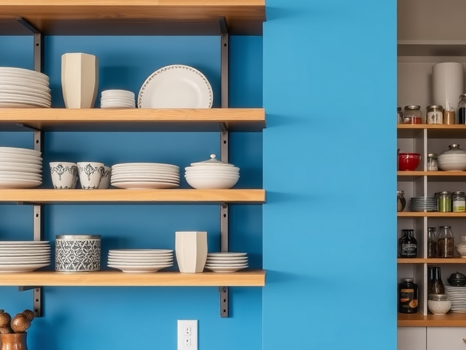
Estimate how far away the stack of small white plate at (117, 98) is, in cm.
180.3
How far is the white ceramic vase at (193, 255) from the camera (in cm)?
177.7
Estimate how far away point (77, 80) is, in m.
1.815
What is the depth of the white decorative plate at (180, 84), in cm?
191.6
